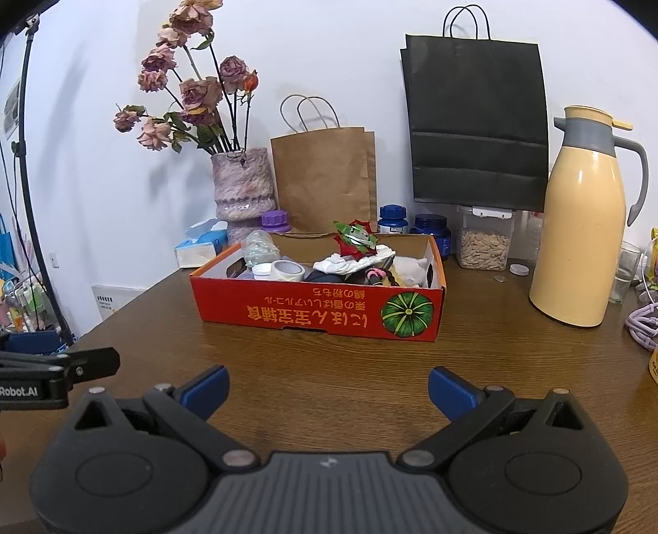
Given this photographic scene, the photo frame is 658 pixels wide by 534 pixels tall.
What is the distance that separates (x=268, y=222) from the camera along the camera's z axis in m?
0.583

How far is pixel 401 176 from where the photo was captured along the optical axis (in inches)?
23.49

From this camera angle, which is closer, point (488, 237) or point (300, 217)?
point (488, 237)

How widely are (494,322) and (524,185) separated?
264 mm

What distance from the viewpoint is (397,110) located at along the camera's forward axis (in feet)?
1.751

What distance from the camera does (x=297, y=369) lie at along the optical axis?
0.316 m

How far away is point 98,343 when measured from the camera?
1.219 ft

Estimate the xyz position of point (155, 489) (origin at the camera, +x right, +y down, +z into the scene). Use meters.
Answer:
(-0.031, 0.035, 0.040)

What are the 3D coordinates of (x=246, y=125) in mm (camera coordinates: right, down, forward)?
(-177, -366, 563)

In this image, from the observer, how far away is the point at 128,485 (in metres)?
0.039

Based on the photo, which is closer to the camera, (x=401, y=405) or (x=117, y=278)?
(x=401, y=405)

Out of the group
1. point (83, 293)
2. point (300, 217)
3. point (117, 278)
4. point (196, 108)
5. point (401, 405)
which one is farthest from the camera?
point (83, 293)

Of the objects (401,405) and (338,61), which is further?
(338,61)

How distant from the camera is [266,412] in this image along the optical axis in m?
0.261

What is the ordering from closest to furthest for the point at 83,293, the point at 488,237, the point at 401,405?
the point at 401,405, the point at 488,237, the point at 83,293

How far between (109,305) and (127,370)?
38.88 inches

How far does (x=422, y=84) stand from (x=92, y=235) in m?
1.205

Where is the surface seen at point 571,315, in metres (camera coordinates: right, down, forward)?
(0.342, 0.027, 0.334)

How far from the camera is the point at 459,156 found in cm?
44.9

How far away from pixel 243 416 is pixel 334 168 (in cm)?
46.9

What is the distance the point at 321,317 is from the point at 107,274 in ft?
3.521

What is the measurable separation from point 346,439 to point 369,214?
0.449m

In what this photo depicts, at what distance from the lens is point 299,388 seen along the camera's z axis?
0.289 meters
